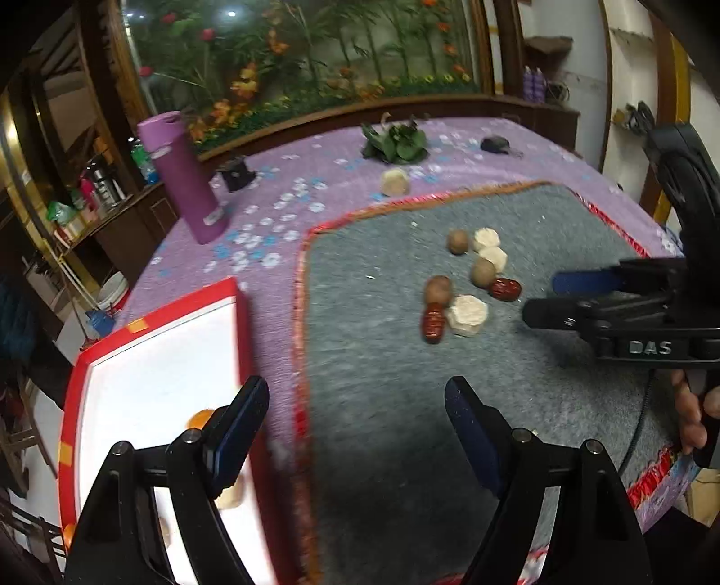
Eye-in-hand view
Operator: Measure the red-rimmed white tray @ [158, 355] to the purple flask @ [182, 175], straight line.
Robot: 25.0 cm.
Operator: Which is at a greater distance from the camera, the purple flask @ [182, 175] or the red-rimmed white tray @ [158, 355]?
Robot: The purple flask.
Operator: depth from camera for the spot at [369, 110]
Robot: 111.0 cm.
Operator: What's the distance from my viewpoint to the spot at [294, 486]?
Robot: 14.1 cm.
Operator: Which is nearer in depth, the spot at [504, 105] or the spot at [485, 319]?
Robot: The spot at [485, 319].
